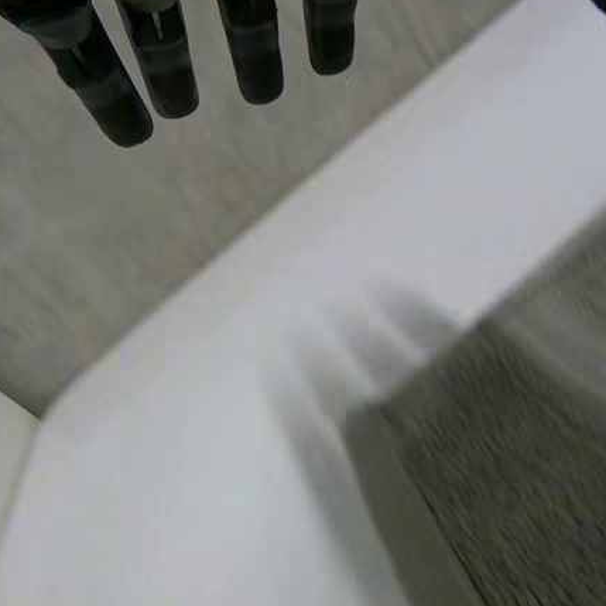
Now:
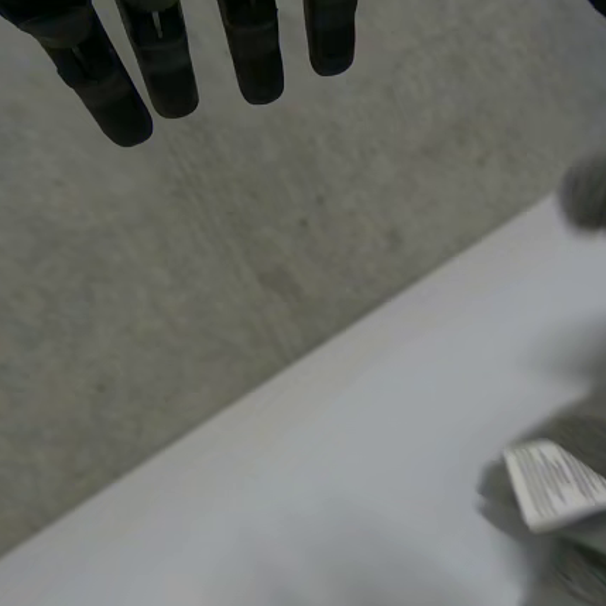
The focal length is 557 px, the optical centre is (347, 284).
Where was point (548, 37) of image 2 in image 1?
out of view
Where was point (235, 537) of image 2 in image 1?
[451, 215]
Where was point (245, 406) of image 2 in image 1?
[394, 117]
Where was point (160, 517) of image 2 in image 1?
[340, 224]
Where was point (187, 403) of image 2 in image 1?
[328, 123]
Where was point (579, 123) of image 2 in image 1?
out of view
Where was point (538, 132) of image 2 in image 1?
out of view
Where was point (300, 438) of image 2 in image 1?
[491, 118]
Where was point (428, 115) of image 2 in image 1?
out of view
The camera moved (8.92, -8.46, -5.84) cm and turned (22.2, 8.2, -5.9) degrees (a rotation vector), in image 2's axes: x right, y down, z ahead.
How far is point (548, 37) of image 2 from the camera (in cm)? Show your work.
Match in image 1: out of view, so can't triangulate
Estimated depth ≈ 92.1 cm
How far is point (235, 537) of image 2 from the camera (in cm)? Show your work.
Match in image 1: (451, 215)
Lens distortion: small
Without the rotation = (451, 215) rotated by (-22.2, -8.2, 5.9) degrees = (366, 441)
Disparity in x = 366 - 235 = 131 px
Pixels from centre = 366 - 347 = 19 px
Depth = (focal length · move right - pixels from centre · move ahead) / disparity = (557 · 8.92 - 19 · (-5.84)) / 131 = (4968.44 - (-110.96)) / 131 = 5079.4 / 131 = 38.8 cm
